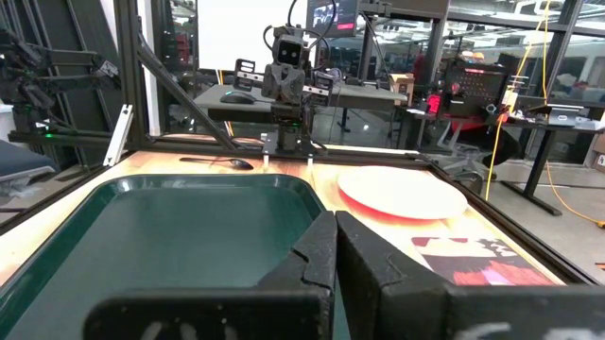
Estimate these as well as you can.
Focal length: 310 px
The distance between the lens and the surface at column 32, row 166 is 137 centimetres.
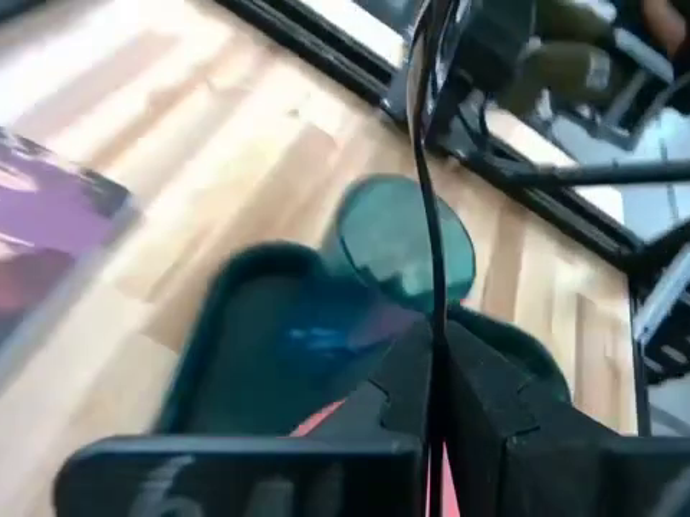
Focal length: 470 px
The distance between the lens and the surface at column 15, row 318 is 31 centimetres.
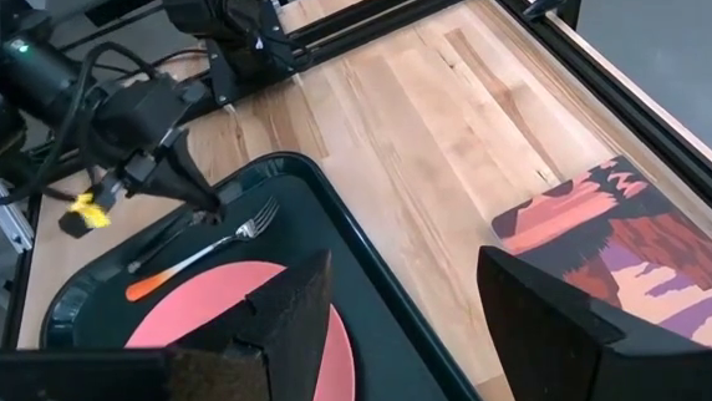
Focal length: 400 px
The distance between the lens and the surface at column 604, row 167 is 39 centimetres.
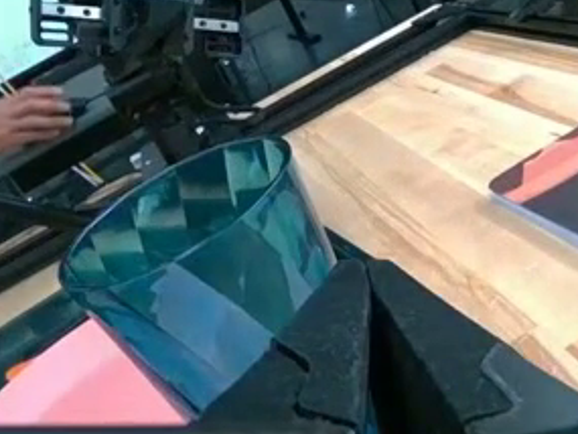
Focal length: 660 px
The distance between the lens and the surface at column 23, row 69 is 323 centimetres.
